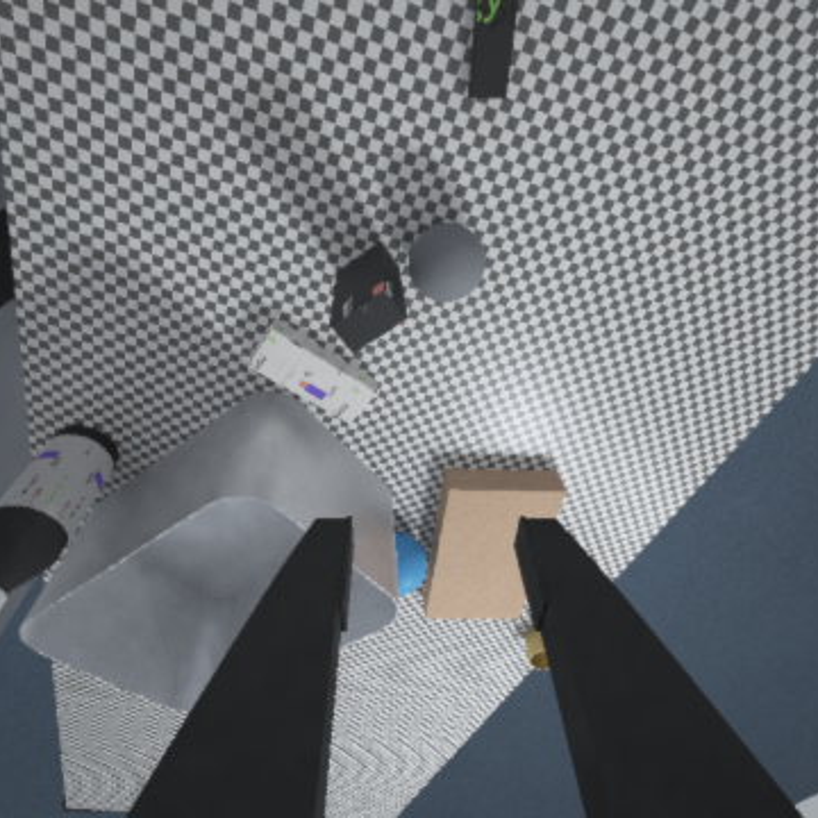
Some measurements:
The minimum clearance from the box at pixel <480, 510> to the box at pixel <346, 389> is 4.8 inches.
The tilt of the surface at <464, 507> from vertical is 90°.
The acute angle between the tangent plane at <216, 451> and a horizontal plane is 90°.
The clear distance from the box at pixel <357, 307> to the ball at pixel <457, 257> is 0.3 inches.
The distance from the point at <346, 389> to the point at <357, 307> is 5.3 inches.
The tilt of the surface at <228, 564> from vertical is 90°.
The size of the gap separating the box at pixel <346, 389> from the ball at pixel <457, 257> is 3.9 inches.
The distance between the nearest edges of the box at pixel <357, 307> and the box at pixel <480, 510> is 8.3 inches.
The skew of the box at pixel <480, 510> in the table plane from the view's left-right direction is 85°.
